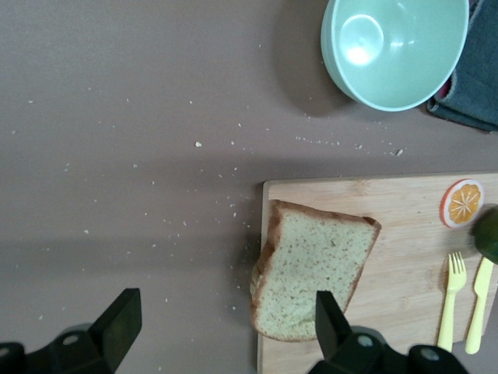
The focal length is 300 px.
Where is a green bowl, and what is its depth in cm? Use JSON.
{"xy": [394, 48], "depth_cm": 26.6}
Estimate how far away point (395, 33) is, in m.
0.26
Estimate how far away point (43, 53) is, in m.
0.22
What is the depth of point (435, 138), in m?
0.32
